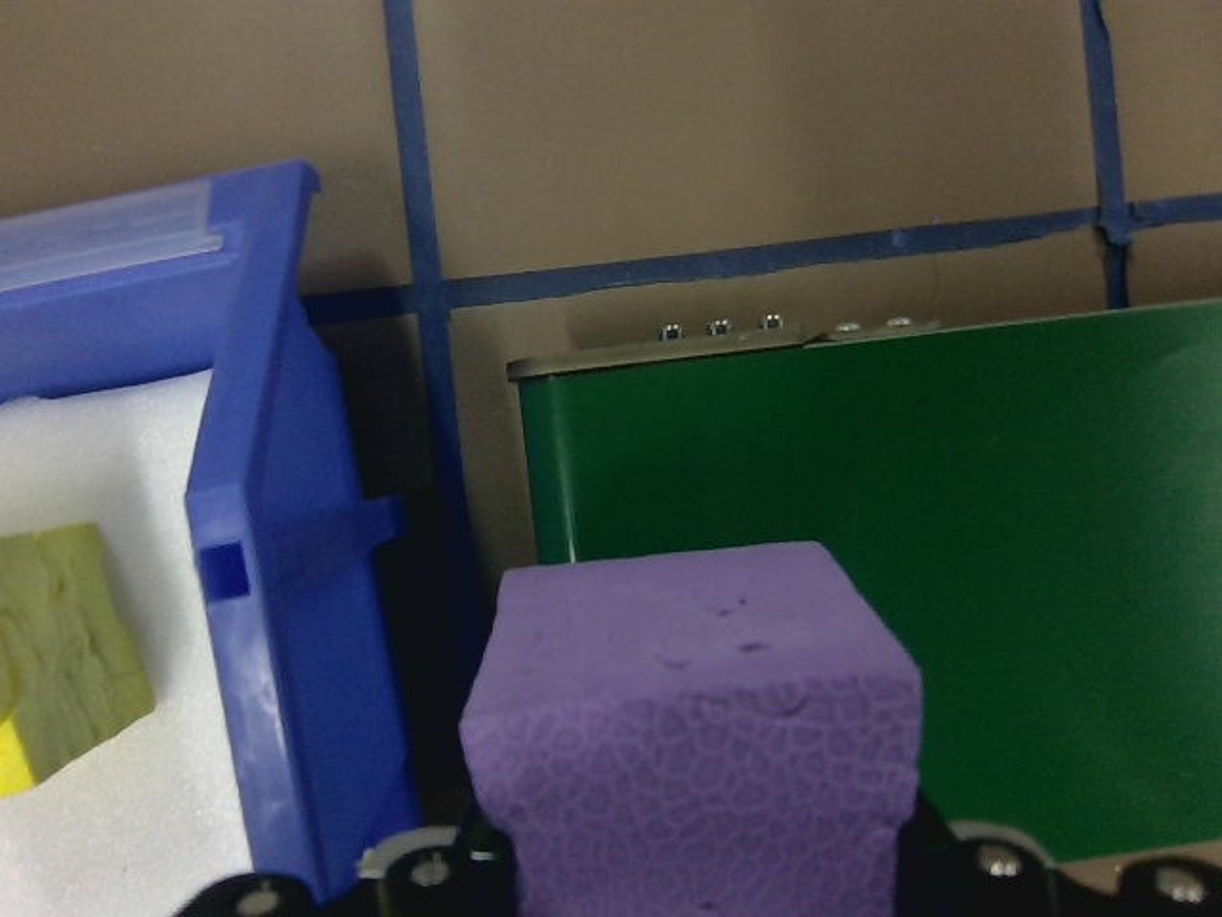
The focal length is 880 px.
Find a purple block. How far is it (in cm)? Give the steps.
Position in the image: (694, 725)
Opposite edges: (463, 729), (919, 729)
Size in the image = 919 - 463 = 456 px
Physical size: about 5.9 cm
Distance = focal length * physical size / size in the image = 880 * 5.9 / 456 = 11.4 cm
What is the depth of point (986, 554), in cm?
24.5
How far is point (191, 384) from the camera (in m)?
0.280
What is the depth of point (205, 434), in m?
0.193
